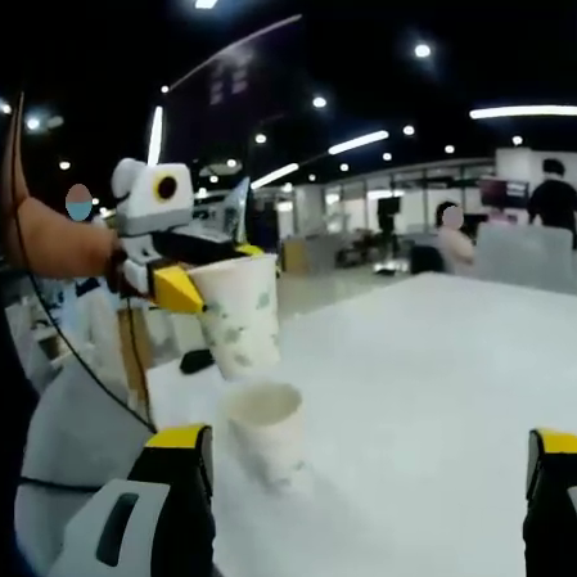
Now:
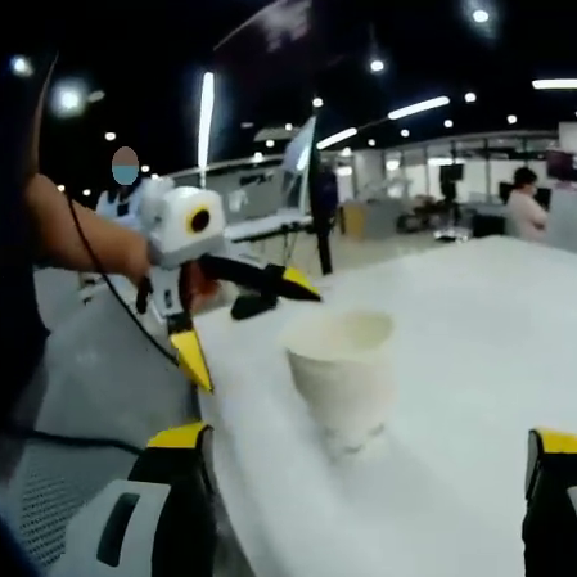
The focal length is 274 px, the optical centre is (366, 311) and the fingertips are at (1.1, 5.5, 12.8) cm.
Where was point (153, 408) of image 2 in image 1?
[123, 455]
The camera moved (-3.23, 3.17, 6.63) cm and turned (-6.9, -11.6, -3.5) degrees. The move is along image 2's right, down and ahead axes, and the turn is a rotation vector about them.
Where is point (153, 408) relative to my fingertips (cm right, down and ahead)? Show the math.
Same point in image 1: (123, 455)
Lens distortion: too large to triangulate
Depth ~ 21.0 cm
Right of the camera ~ -22.5 cm
Down from the camera ~ 10.2 cm
From the fingertips = (right, down, depth) - fingertips = (-22.5, 10.2, 21.0) - (1.1, 5.5, 12.8) = (-23.6, 4.7, 8.2) cm
If I closed now, would that point be between the fingertips? no
